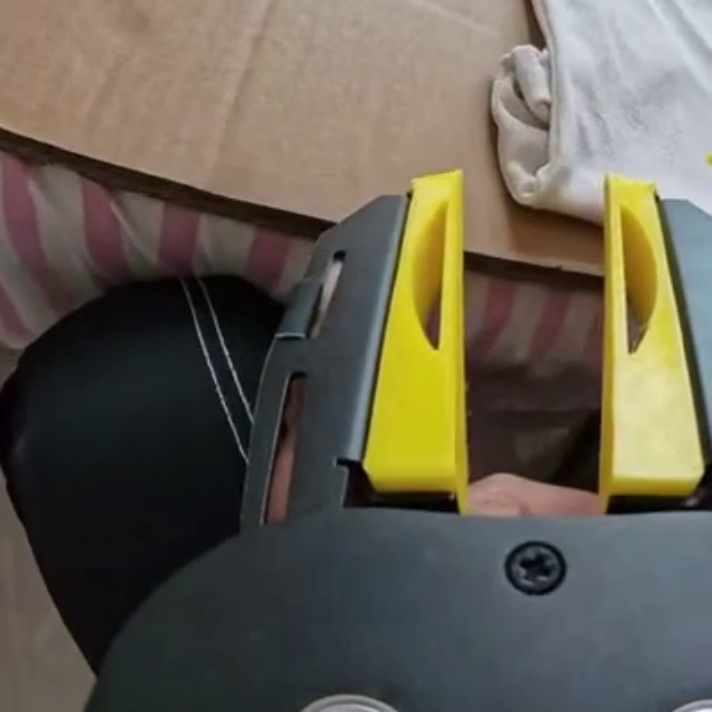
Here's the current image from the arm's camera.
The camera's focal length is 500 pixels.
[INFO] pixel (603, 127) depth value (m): 0.297
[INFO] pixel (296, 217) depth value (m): 0.245
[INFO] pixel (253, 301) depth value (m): 0.293
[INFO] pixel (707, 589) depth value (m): 0.048
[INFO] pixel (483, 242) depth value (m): 0.273
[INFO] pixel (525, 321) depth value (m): 0.320
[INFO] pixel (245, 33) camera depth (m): 0.247
